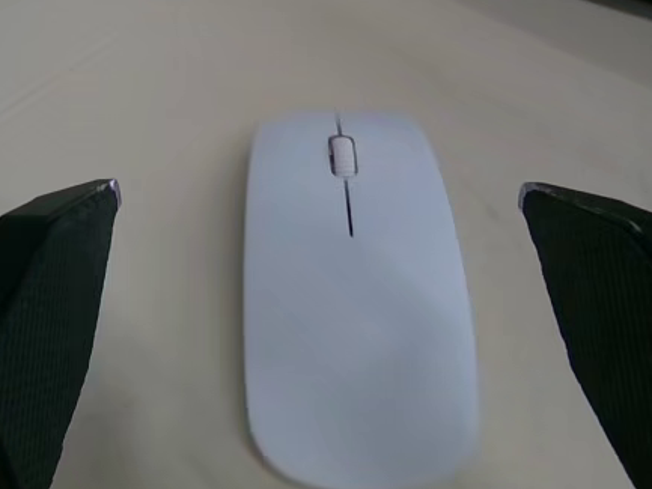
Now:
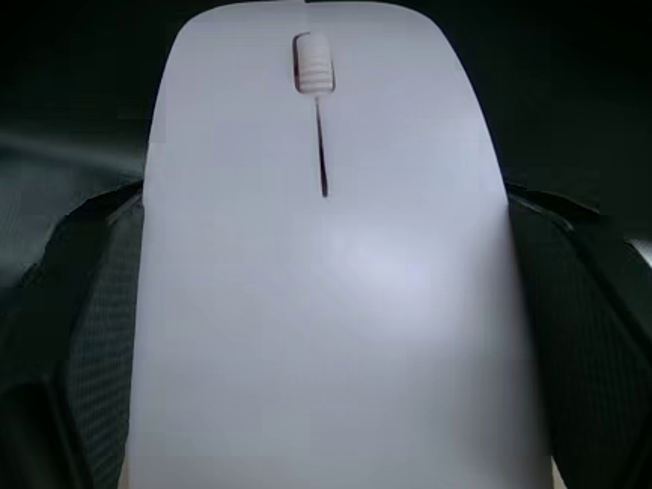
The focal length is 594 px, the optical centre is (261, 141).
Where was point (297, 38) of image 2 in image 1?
moved
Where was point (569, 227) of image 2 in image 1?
on the gripper
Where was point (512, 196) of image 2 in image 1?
on the gripper
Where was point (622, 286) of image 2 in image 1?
on the gripper
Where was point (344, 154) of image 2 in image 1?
moved
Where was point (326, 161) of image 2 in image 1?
moved
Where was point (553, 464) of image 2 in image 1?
on the gripper
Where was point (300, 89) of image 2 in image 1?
moved
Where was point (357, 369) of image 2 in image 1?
out of view
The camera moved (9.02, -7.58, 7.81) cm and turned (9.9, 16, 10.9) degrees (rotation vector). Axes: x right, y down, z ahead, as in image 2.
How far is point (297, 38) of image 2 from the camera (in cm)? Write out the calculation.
In image 1: it moved, so can't triangulate
Estimated depth ≈ 10.7 cm
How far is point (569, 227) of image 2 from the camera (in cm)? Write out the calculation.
In image 1: it moves with the camera, so can't triangulate
Estimated depth ≈ 7.5 cm
